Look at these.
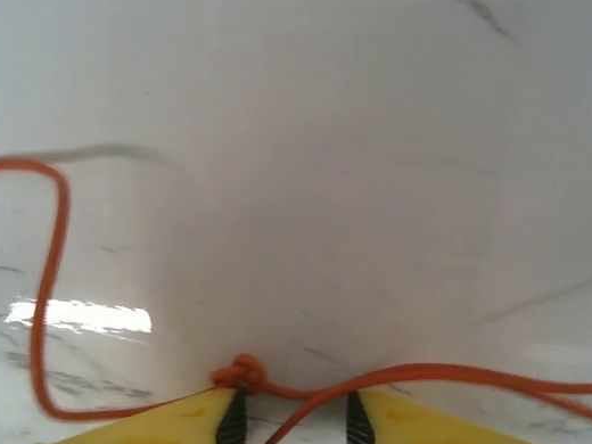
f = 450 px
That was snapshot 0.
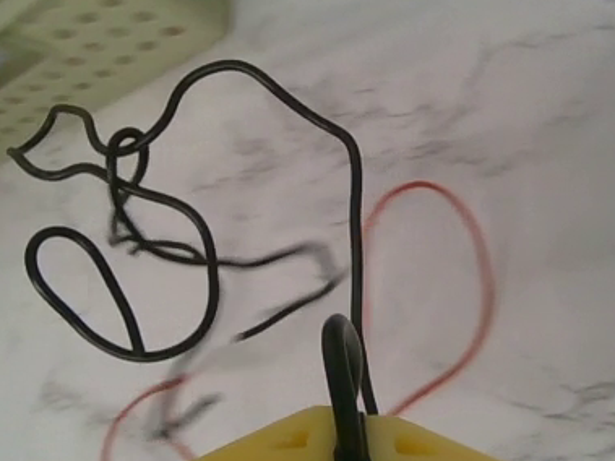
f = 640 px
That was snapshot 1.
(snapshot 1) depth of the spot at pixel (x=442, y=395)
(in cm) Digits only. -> 20.1
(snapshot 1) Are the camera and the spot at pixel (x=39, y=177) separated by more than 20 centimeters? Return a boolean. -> True
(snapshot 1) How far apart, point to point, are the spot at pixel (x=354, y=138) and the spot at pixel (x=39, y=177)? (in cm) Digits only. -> 19.6
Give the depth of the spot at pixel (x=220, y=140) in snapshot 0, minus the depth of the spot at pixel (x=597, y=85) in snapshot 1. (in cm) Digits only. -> -11.1
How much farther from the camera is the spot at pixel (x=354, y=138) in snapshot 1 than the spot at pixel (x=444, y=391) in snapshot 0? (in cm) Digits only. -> 14.6
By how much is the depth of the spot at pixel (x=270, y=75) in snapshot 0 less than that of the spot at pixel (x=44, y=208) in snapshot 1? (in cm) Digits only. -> 26.7
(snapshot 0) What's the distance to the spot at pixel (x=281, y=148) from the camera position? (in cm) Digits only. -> 7.8
